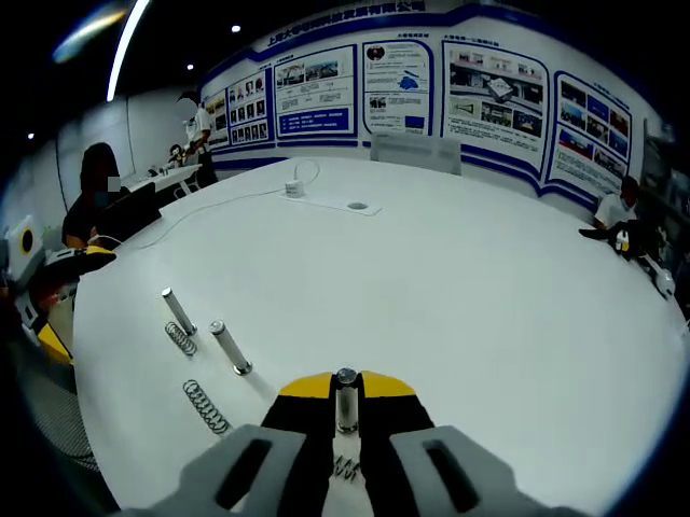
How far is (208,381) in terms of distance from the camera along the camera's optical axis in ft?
0.497

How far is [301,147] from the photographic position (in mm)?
2449

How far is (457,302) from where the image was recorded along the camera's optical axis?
0.232m

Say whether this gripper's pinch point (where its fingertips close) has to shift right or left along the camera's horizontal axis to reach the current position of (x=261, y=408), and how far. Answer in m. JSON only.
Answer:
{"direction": "left", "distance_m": 0.071}

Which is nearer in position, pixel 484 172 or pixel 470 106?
pixel 470 106

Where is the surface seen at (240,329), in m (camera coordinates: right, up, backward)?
(-0.109, -0.063, -0.204)

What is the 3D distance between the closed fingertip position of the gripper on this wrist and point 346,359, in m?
0.059

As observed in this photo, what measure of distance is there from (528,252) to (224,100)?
4242 millimetres

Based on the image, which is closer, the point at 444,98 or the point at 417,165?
the point at 417,165

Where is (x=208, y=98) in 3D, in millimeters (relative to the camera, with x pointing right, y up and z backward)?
(-2578, 3093, -2690)

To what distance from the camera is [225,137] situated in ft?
9.848

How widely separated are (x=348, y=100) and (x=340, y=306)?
92.61 inches

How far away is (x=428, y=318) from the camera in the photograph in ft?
0.707

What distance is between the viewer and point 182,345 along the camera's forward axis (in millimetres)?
172

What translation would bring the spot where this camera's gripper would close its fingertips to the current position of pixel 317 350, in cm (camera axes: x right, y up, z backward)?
(-3.2, -1.2, -6.3)

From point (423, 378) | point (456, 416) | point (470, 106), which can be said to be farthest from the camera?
point (470, 106)

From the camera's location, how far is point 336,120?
80.07 inches

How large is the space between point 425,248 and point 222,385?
31.0cm

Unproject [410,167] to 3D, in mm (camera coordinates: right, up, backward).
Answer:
(260, 422, -876)

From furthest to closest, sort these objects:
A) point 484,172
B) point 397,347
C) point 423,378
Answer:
point 484,172
point 397,347
point 423,378

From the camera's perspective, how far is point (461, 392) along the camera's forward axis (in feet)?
0.481

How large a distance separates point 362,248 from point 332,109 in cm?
233.3

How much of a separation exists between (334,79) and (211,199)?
2111mm

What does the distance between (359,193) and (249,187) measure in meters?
0.363

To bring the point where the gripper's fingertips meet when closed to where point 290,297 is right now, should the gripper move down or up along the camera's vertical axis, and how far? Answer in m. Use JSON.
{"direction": "up", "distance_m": 0.027}

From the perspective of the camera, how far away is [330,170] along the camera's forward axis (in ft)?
2.570
